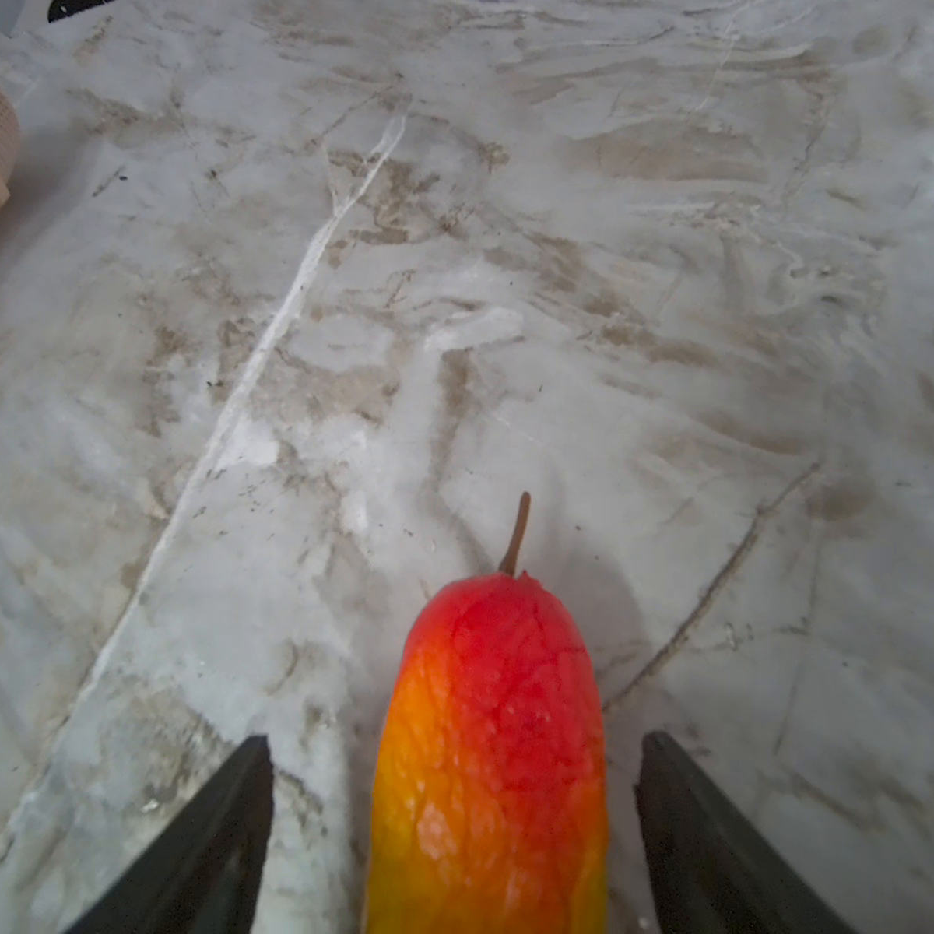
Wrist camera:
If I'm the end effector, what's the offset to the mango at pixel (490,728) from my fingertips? 6mm right, 15mm up and 6mm back
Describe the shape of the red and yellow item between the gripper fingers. Elongated with a rounded end
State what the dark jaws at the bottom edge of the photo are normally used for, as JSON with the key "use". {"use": "gripping and holding objects"}
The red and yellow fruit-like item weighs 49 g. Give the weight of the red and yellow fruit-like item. 49 g
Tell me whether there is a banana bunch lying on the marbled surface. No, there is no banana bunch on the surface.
